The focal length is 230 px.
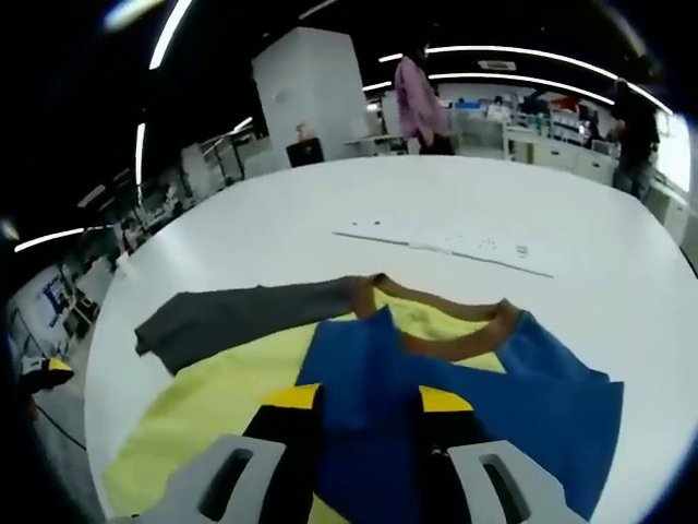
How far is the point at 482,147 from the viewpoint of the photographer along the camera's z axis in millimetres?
1567

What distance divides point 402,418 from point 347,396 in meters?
0.037

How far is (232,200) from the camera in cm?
86.6

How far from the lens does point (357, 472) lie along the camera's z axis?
89 millimetres

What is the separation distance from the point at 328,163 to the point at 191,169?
4.742 meters

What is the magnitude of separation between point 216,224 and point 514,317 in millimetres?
738

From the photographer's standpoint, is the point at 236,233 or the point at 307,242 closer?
the point at 307,242

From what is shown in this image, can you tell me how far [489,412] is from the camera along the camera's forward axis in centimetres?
10.3

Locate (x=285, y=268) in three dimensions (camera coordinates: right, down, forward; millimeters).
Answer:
(-97, -18, 283)

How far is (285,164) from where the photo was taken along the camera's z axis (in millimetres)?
2642

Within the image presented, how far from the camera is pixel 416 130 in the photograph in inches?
49.36

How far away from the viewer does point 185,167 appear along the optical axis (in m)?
3.447

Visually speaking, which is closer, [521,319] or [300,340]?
[521,319]

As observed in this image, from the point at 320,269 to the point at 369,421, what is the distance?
18.4 centimetres

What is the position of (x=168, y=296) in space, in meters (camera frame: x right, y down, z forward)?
(-0.346, 0.026, 0.307)

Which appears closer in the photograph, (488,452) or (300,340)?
(488,452)

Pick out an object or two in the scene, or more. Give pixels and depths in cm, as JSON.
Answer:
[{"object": "brown collar", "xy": [458, 341], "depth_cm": 14.8}, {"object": "thin white strip", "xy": [447, 242], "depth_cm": 25.3}]

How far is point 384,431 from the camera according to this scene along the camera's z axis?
109 millimetres
